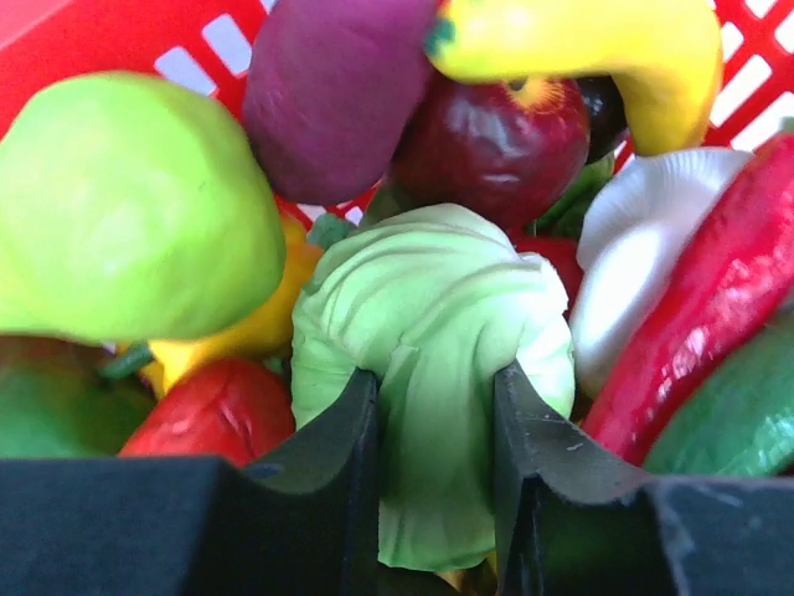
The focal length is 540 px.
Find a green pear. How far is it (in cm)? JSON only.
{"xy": [107, 211], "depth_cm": 11.2}
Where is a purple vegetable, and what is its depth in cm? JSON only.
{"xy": [325, 87], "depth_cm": 12.5}
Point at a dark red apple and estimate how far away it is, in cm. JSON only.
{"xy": [493, 137], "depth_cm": 15.1}
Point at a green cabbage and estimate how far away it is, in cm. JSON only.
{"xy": [431, 311], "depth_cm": 12.1}
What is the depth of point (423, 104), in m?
0.149
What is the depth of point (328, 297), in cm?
12.8
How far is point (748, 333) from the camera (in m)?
0.141
